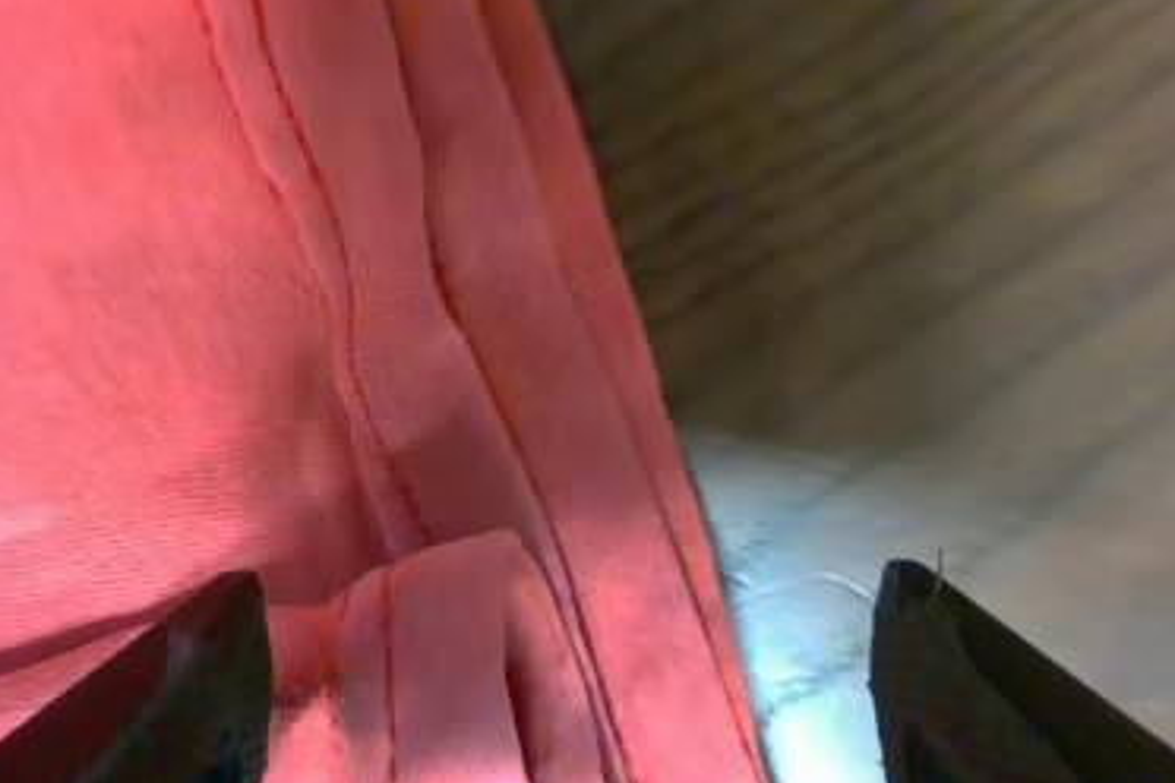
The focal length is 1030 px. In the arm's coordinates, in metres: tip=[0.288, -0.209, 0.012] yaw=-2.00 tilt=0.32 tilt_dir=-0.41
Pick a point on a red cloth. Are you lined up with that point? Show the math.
Red cloth: pixel (99, 292)
Spot straight below the gripper: (563, 569)
Error right in the picture ≈ -0.052 m
Error up in the picture ≈ 0.031 m
Picture right, in the arm's axes = (cos(yaw), sin(yaw)) = (cos(-2.00), sin(-2.00)) = (-0.416, -0.909)
Picture up, in the arm's axes = (-sin(yaw), cos(yaw)) = (0.909, -0.416)
Move = error right × picture right + error up × picture up = -0.052 × (-0.416, -0.909) + 0.031 × (0.909, -0.416) = (0.050, 0.034) m
New position = tip + move = (0.288, -0.209) + (0.050, 0.034) = (0.338, -0.175) m
Distance to move = √(0.050² + 0.034²) = 0.060 m
Lined up (within 0.02 m)? 0.060 ≥ 0.02, so no
